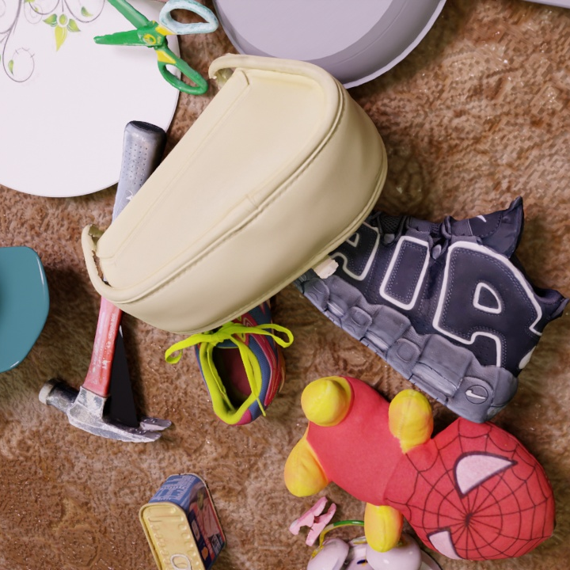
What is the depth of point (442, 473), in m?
0.55
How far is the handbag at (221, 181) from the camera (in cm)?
53.7
